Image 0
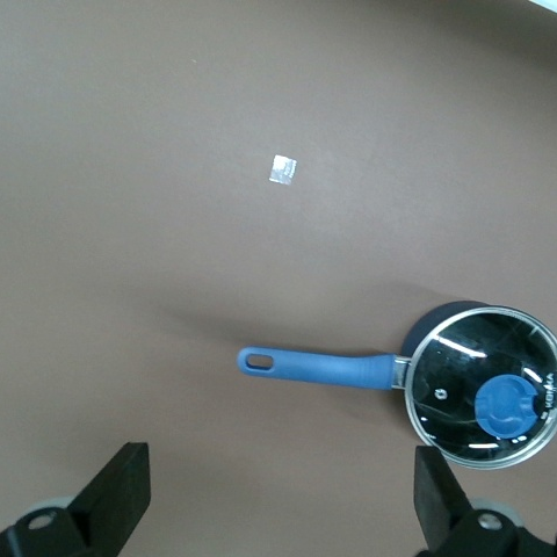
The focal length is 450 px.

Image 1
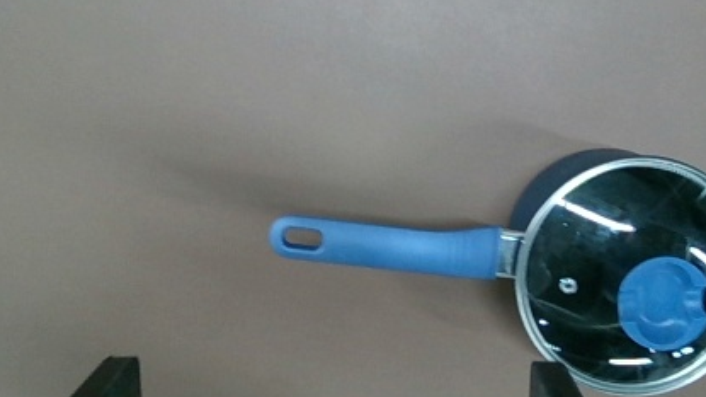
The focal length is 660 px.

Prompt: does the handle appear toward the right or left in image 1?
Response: Right.

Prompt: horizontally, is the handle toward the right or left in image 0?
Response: Right.

